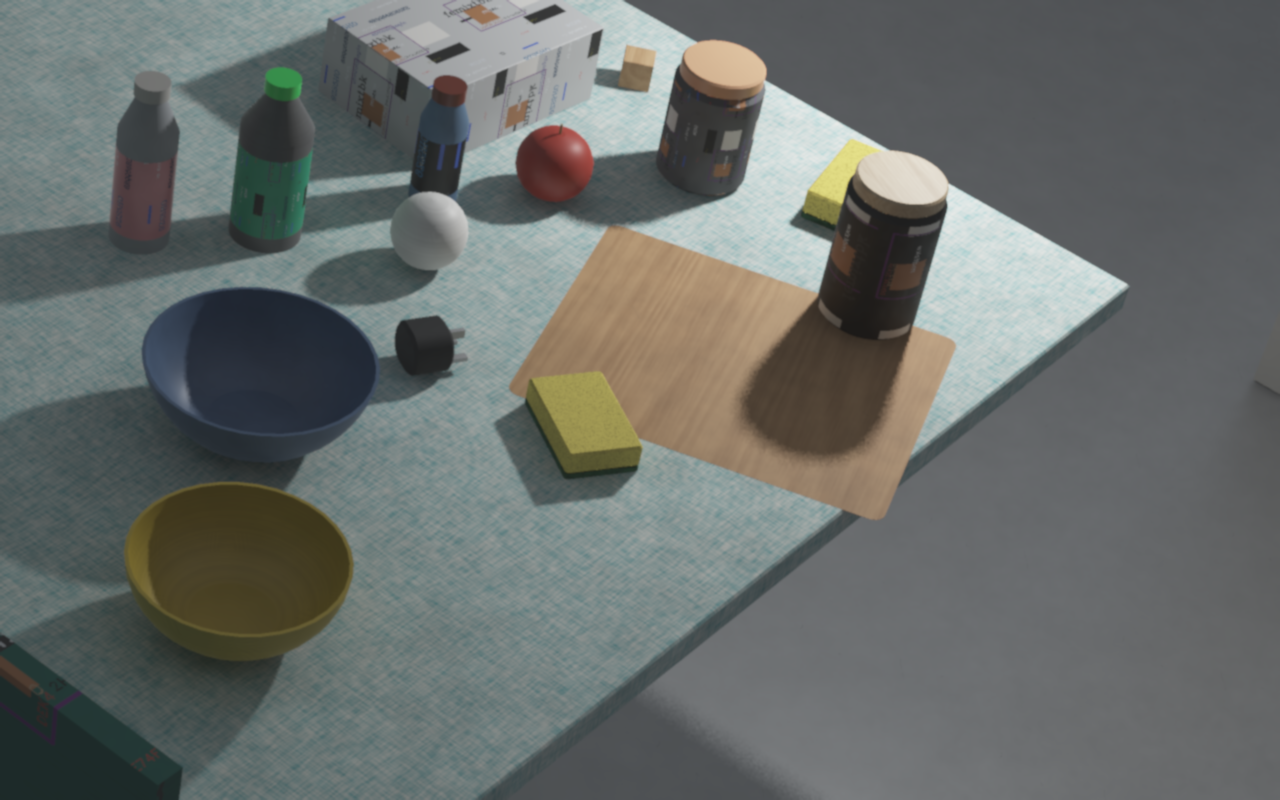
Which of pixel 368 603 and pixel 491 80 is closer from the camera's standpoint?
pixel 368 603

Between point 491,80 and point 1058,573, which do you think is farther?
point 1058,573

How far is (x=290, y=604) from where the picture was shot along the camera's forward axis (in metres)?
2.24

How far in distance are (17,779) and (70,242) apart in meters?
0.83

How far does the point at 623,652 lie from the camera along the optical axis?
2.27 metres

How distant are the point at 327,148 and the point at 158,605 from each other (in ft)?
2.26

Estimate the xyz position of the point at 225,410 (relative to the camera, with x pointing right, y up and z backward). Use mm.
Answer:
(-329, -8, -2401)

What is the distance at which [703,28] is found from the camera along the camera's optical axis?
4.24 metres

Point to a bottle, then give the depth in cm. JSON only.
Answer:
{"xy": [441, 139], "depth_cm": 262.2}

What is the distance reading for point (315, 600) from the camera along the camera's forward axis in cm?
223.0

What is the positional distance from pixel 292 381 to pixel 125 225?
0.22m

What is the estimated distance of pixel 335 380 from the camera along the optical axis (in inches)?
95.29

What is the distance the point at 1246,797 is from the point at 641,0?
5.171 feet

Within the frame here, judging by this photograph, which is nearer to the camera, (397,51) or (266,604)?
(266,604)

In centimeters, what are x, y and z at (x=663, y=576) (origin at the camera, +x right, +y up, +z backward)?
(1.8, -13.7, -234.6)

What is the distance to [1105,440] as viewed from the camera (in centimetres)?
365.8

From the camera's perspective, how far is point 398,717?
217.6 centimetres

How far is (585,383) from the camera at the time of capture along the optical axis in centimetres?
247.2

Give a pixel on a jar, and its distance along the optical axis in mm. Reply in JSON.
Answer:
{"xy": [711, 118], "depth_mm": 2702}
